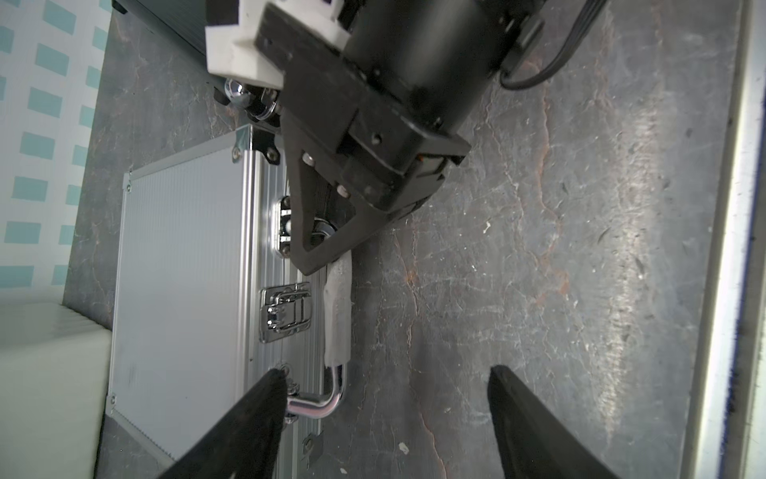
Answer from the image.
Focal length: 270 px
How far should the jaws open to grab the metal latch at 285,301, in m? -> 0.029 m
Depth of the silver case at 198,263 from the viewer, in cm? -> 17.5 cm
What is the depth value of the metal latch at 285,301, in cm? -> 15.7 cm
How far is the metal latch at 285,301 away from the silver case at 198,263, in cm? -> 6.9 cm
